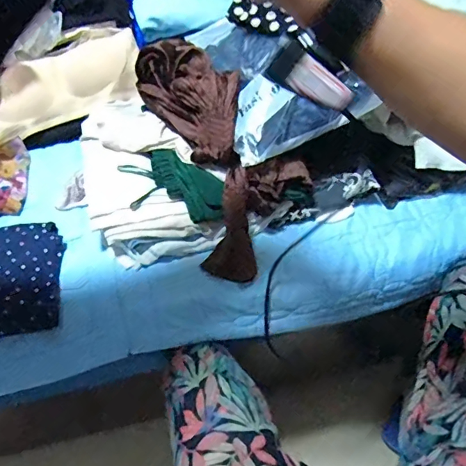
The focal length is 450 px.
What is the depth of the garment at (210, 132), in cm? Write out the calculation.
Edge pixels: (168, 38), (254, 278)
Real size ≈ 37.4 cm
Size in the image = √((254 − 168)² + (278 − 38)²) = 255 px
Distance = focal length × real size / size in the image = 450 × 37.4 / 255 = 66.0 cm
